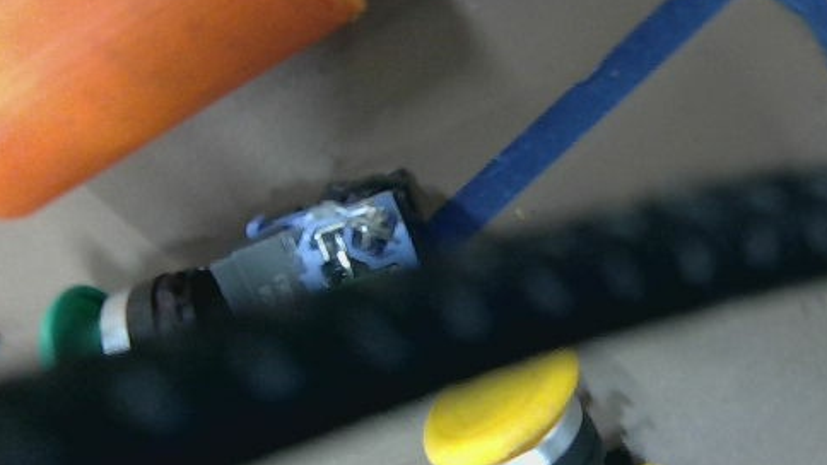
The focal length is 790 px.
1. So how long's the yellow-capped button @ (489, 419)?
3 cm.
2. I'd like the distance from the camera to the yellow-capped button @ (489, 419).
17 cm.
